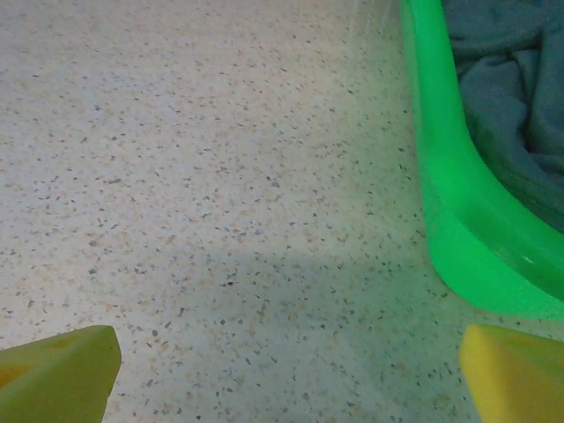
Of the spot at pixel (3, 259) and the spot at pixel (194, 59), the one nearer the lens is the spot at pixel (3, 259).
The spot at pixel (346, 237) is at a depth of 196 millimetres.
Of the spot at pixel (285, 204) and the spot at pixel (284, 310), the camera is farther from the spot at pixel (285, 204).
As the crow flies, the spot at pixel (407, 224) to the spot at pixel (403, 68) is 153 millimetres.
